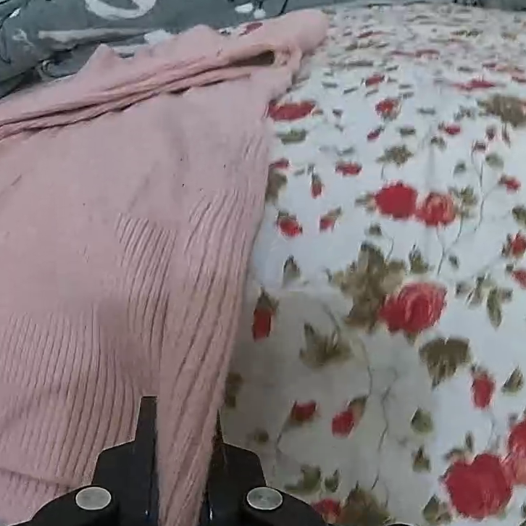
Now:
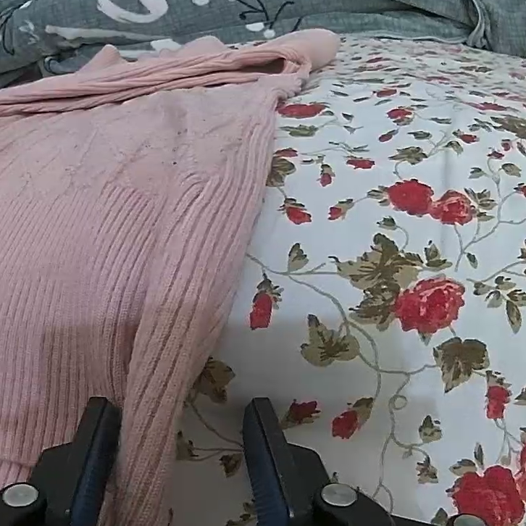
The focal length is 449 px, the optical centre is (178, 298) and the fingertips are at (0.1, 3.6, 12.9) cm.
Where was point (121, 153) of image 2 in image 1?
[128, 172]
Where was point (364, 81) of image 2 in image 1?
[354, 65]
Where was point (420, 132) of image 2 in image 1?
[406, 128]
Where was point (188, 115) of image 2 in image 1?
[187, 128]
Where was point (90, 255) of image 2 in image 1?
[112, 282]
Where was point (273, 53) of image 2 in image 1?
[262, 47]
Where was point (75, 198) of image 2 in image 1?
[91, 223]
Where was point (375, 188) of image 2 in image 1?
[363, 194]
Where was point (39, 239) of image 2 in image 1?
[63, 267]
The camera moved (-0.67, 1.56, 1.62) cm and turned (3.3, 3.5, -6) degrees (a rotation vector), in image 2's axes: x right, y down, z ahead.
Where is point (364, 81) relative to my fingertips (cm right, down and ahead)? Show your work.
Same point in image 1: (354, 65)
Lens distortion: large, but it has little effect on this depth
Corrected for the turn = (354, 65) rotated by (-3.3, -3.5, 6) degrees = (340, 119)
Disparity in y = 119 - 81 = 38 px
Pixels from centre = 119 - 298 = -179 px
Depth = (focal length · move down - pixels from centre · move ahead) / disparity = (449 · 1.56 - (-179) · 1.62) / 38 = (700.44 - (-289.98)) / 38 = 990.42 / 38 = 26.1 cm
Right of the camera ≈ 12.7 cm
Down from the camera ≈ -14.8 cm
From the fingertips = (right, down, depth) - fingertips = (12.7, -14.8, 26.1) - (0.1, 3.6, 12.9) = (12.6, -18.4, 13.2) cm
Would closing now pinch that exact spot? no
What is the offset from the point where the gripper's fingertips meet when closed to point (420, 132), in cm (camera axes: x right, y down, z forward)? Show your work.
Same point in image 1: (406, 128)
Lens distortion: too large to triangulate
Estimated depth ≈ 16.2 cm
Right of the camera ≈ 10.4 cm
Down from the camera ≈ -7.1 cm
From the fingertips = (right, down, depth) - fingertips = (10.4, -7.1, 16.2) - (0.1, 3.6, 12.9) = (10.3, -10.7, 3.3) cm
Would closing now pinch that exact spot? no
